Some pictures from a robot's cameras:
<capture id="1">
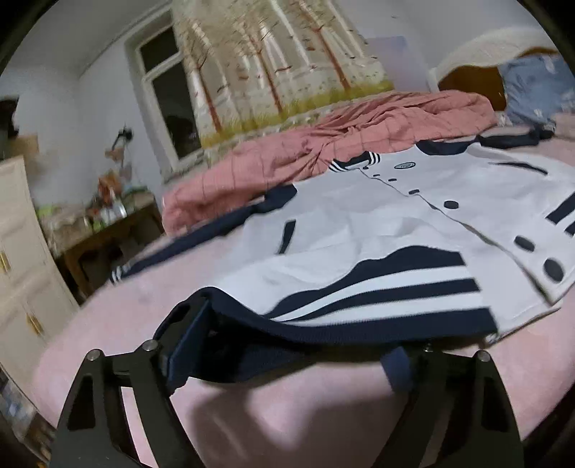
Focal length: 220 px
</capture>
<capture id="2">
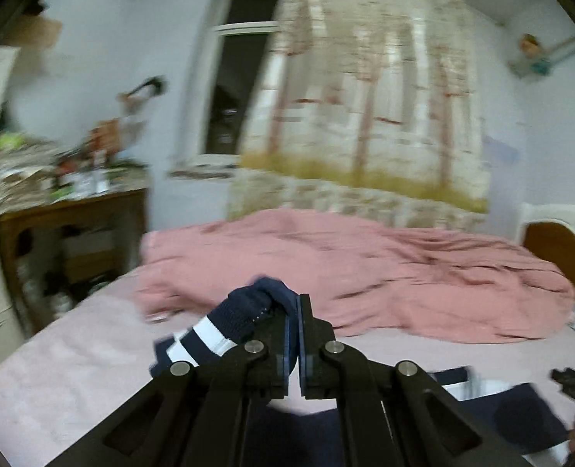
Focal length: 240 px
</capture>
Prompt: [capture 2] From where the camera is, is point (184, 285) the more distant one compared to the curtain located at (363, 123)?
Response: Nope.

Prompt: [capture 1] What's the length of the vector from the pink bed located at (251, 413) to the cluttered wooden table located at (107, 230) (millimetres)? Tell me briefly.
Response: ~1348 millimeters

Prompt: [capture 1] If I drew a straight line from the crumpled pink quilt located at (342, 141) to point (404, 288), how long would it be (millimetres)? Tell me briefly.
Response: Close to 812 millimeters.

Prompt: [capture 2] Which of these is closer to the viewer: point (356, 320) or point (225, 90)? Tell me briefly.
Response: Pretty sure it's point (356, 320).

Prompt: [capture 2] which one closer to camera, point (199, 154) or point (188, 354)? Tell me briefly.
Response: Point (188, 354) is closer.

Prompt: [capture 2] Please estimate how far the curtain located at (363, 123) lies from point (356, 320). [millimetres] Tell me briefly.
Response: My estimate is 933 millimeters.

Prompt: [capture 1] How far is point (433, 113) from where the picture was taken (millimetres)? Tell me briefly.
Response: 752 millimeters.

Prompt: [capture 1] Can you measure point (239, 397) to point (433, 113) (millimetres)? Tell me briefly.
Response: Around 1200 millimeters, point to point.

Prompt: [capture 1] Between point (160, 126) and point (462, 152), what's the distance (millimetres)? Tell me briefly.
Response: Approximately 1952 millimeters.

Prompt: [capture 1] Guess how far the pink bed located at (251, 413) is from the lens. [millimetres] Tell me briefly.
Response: The camera is 87 millimeters from the pink bed located at (251, 413).

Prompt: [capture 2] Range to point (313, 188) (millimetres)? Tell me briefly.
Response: 1082 millimeters from the camera.

